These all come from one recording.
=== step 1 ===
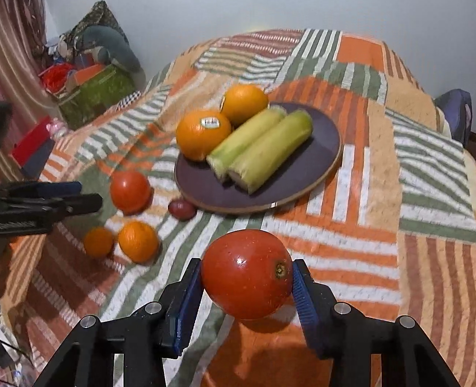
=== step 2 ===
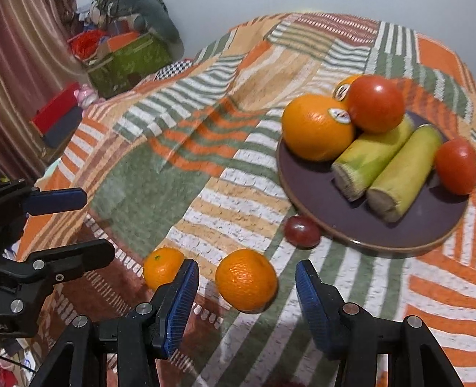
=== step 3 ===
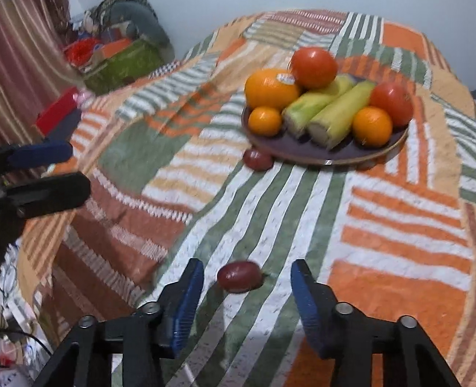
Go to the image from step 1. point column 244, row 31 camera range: 106 cm
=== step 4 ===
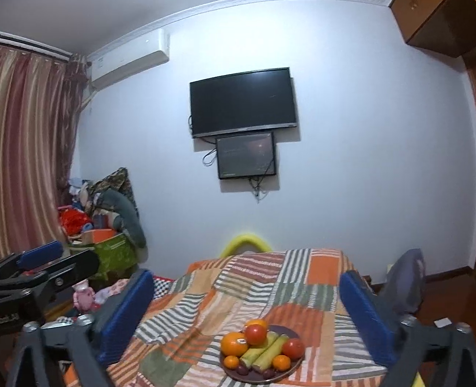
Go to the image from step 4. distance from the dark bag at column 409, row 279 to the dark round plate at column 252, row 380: 135 cm
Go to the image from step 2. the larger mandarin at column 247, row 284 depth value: 12 cm
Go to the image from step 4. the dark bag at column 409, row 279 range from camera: 109 cm
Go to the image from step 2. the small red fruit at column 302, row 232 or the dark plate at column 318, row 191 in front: The small red fruit
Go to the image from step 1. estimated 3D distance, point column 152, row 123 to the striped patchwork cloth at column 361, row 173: 32 cm
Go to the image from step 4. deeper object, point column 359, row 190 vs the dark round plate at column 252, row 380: Point column 359, row 190
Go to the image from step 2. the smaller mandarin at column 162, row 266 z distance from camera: 14 cm
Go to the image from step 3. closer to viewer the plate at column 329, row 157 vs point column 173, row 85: The plate at column 329, row 157
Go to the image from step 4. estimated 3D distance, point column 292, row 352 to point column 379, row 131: 150 cm
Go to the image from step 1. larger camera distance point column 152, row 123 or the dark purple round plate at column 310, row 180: Point column 152, row 123
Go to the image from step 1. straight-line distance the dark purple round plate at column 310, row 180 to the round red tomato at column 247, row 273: 12 cm
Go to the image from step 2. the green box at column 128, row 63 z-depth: 110 cm
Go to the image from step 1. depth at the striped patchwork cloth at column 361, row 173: 19 cm
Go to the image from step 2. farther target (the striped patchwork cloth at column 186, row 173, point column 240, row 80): Point column 240, row 80
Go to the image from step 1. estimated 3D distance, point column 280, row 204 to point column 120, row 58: 164 cm
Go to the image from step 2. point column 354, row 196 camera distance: 15 cm
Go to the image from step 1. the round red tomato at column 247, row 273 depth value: 9 cm
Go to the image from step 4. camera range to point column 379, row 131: 132 cm
